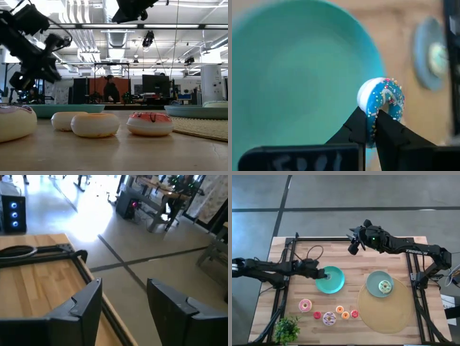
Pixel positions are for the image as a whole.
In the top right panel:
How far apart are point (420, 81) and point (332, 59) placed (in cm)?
26.3

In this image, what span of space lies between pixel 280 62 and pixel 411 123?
29.1 centimetres

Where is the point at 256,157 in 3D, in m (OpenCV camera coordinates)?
(-0.021, 0.017, 0.037)

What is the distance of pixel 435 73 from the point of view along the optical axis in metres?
0.394

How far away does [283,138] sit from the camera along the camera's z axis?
141 millimetres

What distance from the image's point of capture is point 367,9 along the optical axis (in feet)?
0.737

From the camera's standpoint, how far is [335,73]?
0.182 metres

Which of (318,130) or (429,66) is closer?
(318,130)

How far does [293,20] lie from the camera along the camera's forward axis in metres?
0.149

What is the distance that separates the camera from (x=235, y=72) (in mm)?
119

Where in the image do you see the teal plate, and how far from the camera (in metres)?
(275, 95), 0.136 metres

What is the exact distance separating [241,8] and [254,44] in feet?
0.091

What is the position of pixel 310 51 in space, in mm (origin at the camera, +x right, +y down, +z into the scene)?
(-36, -35, 160)

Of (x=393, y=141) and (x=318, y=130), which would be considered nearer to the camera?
(x=393, y=141)

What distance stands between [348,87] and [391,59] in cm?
11.9

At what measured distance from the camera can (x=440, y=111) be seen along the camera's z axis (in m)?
0.471

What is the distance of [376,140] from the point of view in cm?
8.8

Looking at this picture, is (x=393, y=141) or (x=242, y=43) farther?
(x=242, y=43)

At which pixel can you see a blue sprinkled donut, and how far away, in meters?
[383,98], 0.096 meters
